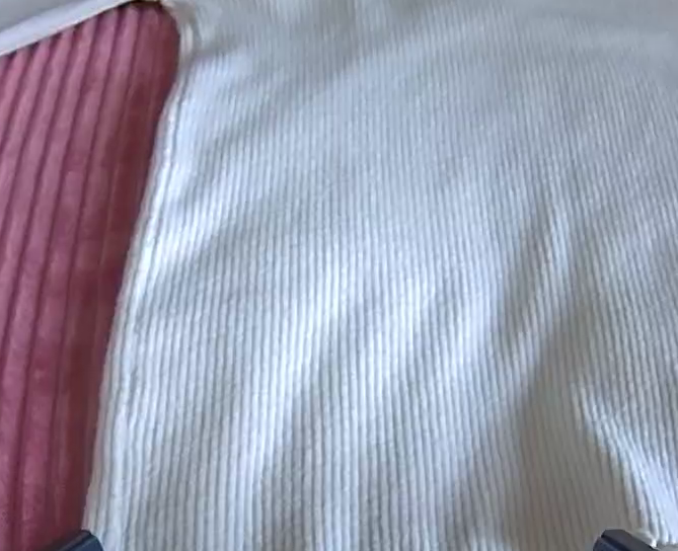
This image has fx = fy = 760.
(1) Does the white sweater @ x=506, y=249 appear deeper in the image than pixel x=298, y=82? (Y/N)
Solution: N.
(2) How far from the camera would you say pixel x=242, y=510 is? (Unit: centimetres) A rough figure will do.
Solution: Approx. 24 centimetres.
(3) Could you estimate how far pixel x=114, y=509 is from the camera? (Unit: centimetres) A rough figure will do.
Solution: Approx. 23 centimetres.
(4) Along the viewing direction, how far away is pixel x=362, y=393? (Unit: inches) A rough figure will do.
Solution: Approx. 10 inches.
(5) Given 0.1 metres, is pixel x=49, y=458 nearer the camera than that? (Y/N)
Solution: N.
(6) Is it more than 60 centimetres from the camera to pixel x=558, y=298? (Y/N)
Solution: N.
